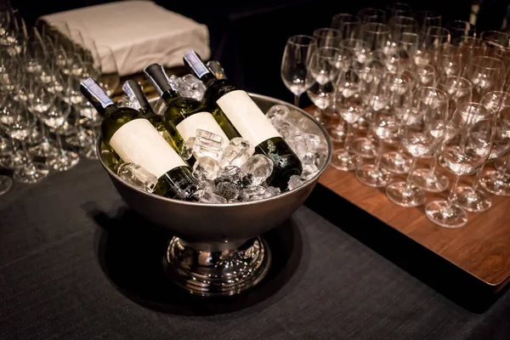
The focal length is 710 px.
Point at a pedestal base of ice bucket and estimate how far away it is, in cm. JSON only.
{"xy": [217, 266], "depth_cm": 120.4}
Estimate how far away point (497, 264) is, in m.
1.203
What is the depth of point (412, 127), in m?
1.341
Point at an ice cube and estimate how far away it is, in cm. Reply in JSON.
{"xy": [137, 176], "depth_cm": 106.0}
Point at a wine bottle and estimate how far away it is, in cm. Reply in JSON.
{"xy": [246, 121], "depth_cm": 113.1}
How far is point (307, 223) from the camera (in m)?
1.346
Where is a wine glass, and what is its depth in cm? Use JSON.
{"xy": [462, 157], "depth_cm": 128.8}
